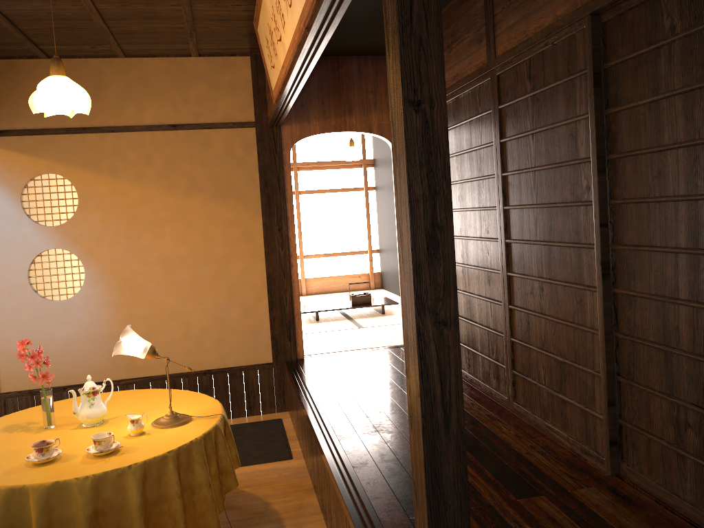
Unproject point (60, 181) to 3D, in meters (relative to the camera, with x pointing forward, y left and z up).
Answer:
(7.39, 3.54, 0.78)

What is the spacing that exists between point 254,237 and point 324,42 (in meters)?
2.65

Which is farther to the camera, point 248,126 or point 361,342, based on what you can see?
point 361,342

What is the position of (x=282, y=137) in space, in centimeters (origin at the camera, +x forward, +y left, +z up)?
(517, 59, 92)

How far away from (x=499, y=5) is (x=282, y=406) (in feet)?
11.8

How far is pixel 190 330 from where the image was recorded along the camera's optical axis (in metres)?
5.08

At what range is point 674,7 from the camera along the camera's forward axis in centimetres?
219

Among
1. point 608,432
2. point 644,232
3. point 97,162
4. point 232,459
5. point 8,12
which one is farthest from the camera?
point 97,162

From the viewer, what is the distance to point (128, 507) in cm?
250

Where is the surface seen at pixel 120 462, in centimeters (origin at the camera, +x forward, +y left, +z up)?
(254, 97, -90)

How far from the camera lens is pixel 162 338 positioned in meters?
5.04

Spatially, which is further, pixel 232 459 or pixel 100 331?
pixel 100 331

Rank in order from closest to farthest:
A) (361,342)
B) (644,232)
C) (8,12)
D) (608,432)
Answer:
(644,232) < (608,432) < (8,12) < (361,342)

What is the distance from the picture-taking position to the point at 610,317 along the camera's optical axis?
265 centimetres

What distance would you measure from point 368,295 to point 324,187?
6691 mm

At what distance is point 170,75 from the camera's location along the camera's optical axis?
4.97m

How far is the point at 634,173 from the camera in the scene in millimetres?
2474

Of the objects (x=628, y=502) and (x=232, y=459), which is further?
(x=232, y=459)

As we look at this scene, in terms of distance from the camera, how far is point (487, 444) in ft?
10.3

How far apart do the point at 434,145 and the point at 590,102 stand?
5.07 ft

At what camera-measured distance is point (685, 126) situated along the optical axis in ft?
7.15

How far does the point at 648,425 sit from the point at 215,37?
3807 millimetres

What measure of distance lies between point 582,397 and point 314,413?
1.65 meters
